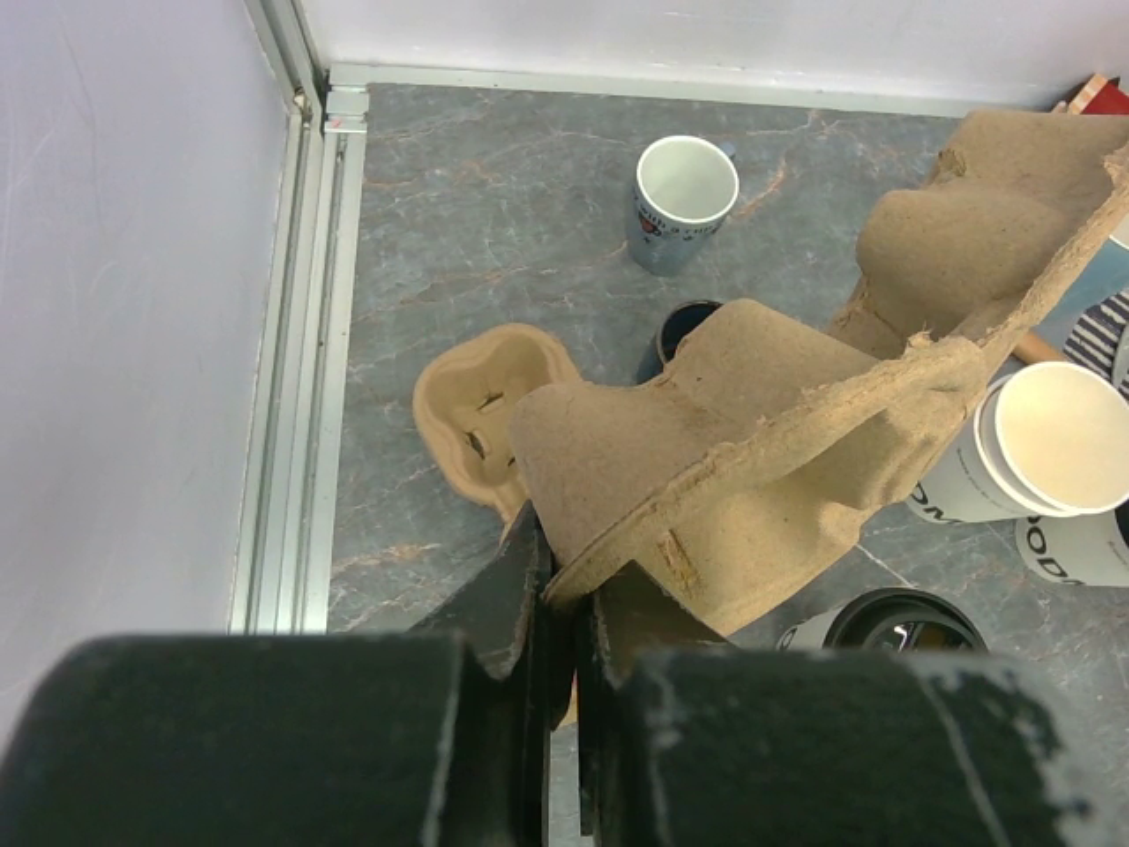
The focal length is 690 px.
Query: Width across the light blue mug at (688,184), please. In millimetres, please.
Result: 62 millimetres.
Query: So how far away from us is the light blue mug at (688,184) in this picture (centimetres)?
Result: 47.9 centimetres.
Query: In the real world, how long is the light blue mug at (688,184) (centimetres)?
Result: 9.7 centimetres.
